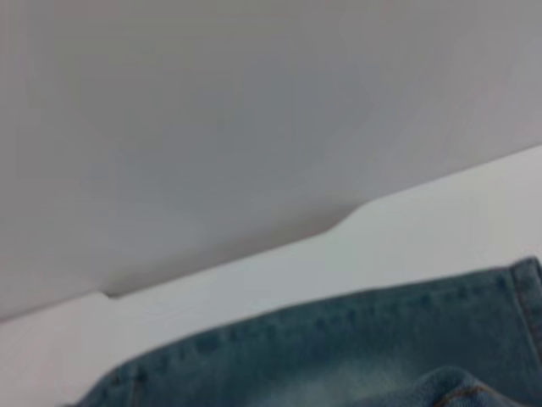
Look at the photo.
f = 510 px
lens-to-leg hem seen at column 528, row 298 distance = 35 cm
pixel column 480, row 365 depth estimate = 34 cm
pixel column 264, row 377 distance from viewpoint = 43 cm
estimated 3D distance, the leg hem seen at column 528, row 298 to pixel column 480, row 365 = 6 cm
